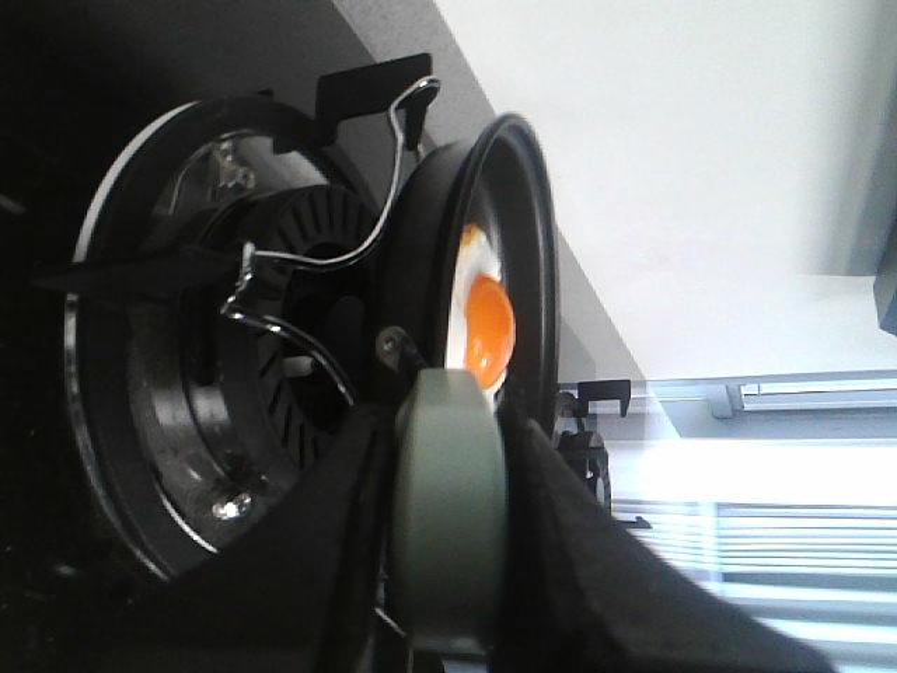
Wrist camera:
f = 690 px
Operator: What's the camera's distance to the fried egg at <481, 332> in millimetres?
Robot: 280 mm.
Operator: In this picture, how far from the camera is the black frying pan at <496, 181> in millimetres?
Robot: 335 mm.
